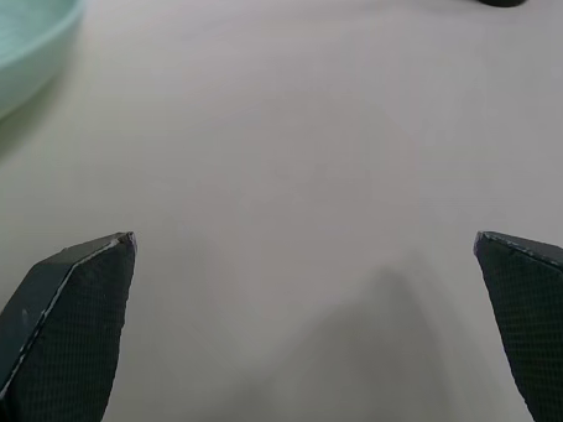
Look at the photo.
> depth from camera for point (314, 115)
14.8 cm
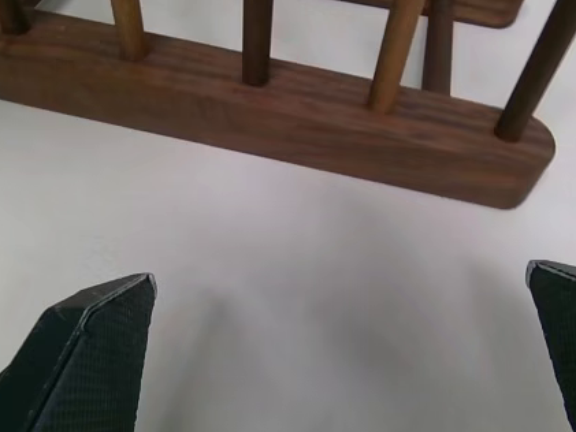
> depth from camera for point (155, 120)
16.2 cm
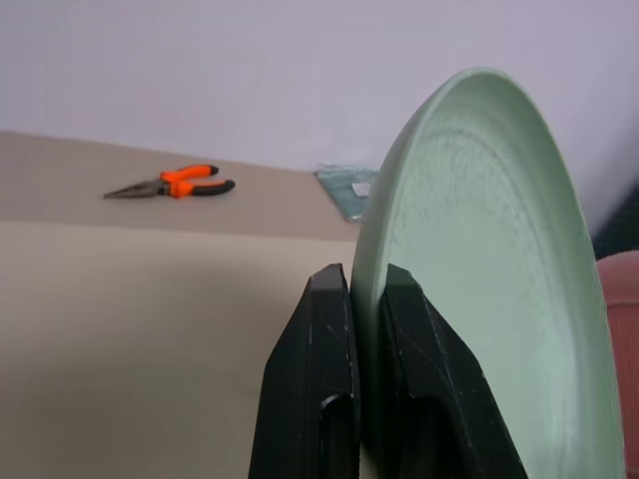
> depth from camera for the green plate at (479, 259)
16.6 cm
